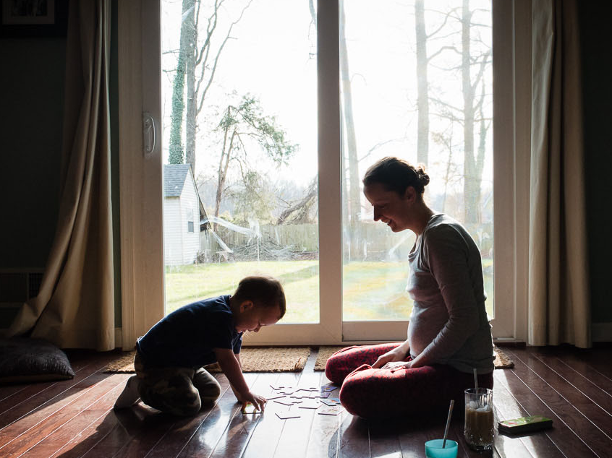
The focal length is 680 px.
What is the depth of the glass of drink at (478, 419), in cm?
194.1
